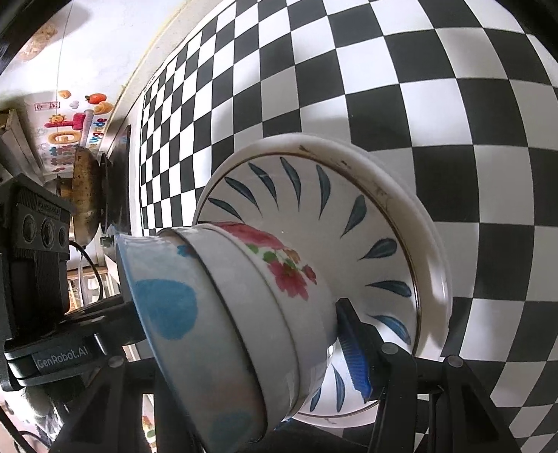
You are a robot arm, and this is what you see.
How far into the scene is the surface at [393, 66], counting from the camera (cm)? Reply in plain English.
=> The surface at [393, 66] lies at roughly 11.0 cm from the camera.
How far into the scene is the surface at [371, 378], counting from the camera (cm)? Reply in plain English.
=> The camera is separated from the surface at [371, 378] by 6.7 cm.
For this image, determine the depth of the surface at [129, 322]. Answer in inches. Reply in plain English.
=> The surface at [129, 322] sits 3.6 in from the camera.
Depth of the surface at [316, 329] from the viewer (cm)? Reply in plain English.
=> From where the picture was taken, the surface at [316, 329] is about 9.0 cm away.
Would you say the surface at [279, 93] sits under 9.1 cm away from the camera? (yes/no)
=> no
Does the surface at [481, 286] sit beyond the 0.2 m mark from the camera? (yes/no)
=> no
